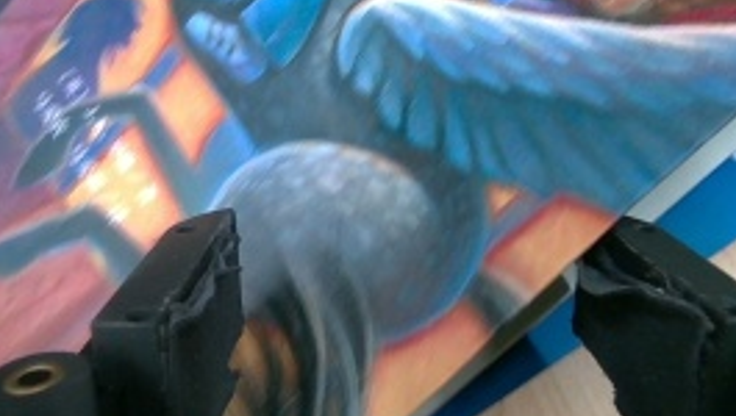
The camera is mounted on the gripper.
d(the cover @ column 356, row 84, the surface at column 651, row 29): 5.9 centimeters
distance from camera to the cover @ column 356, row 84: 12.3 centimeters
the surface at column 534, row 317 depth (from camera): 9.1 centimeters
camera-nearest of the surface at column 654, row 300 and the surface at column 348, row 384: The surface at column 654, row 300
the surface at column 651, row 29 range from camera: 11.9 centimeters
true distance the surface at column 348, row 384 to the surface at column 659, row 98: 7.7 centimeters
